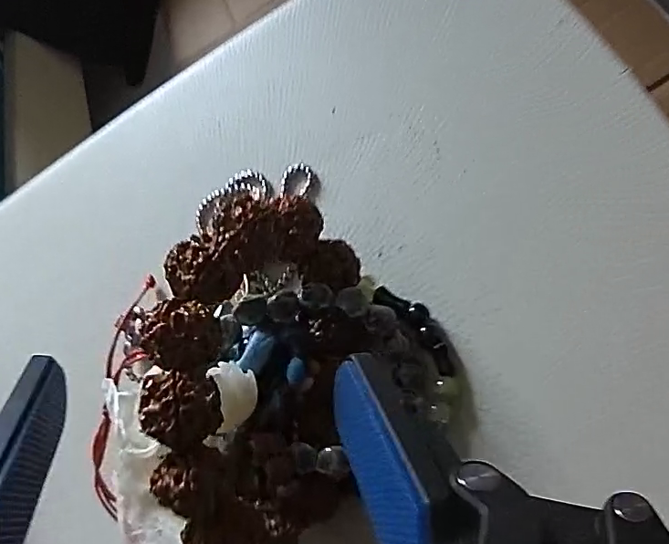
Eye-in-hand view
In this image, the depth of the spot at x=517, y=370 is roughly 15 cm.
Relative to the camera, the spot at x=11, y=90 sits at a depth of 62 cm.
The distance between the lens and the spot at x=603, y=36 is 62 cm.
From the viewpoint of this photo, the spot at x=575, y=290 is 15 cm away.
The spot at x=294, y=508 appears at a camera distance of 14 cm.
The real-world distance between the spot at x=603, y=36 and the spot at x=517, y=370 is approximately 64 cm.
